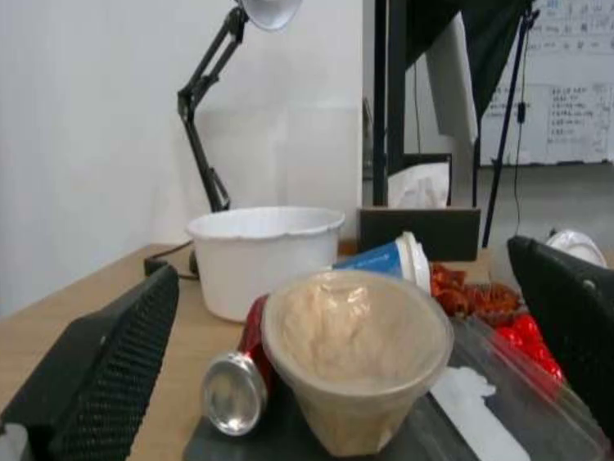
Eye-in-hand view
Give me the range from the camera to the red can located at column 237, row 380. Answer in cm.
28.9

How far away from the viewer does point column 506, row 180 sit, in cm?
279.0

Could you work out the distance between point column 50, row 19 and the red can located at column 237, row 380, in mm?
891

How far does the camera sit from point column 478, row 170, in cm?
259.9

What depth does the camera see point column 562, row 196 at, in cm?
277.9

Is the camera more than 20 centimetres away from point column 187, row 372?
Yes

